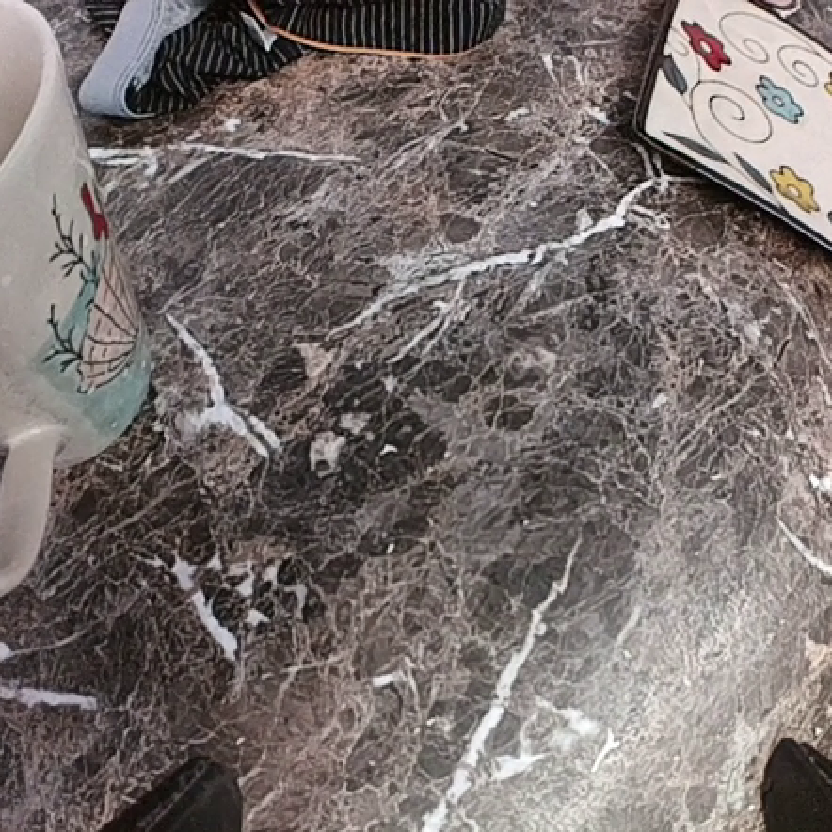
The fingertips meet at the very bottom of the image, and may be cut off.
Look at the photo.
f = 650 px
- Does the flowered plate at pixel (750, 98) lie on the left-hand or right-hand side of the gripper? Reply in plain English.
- To line up with the flowered plate at pixel (750, 98), the gripper must shift right.
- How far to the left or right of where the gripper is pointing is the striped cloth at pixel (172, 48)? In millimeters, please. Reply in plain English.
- Seen from the wrist camera, the striped cloth at pixel (172, 48) is offset from the fingertips by 149 millimeters left.
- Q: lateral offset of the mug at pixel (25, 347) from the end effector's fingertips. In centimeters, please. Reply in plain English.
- Compared with the fingertips, the mug at pixel (25, 347) sits off to the side by 10.9 centimeters left.
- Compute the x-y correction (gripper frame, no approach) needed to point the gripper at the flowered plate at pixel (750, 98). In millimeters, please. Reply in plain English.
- The sideways and vertical offset from the gripper's axis to the flowered plate at pixel (750, 98) is 154 millimeters right and 150 millimeters up.
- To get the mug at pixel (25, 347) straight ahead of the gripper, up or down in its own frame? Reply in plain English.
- In the tool frame, the vertical direction toward the mug at pixel (25, 347) is up.
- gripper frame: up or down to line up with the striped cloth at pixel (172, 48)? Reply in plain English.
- In gripper coordinates, pointing straight at the striped cloth at pixel (172, 48) requires the gripper to move up.
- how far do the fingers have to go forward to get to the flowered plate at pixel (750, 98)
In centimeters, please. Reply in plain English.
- The fingertips would draw level with the flowered plate at pixel (750, 98) after a forward move of 32.5 centimeters.
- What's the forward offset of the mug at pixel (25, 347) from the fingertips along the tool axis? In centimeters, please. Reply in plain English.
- Along the gripper's pointing direction, the mug at pixel (25, 347) lies ahead of the fingertips by 5.7 centimeters.
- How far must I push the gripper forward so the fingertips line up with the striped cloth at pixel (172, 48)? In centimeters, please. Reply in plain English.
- The forward offset of the striped cloth at pixel (172, 48) from the gripper's fingertips along the gripper's pointing direction is 22.4 centimeters.
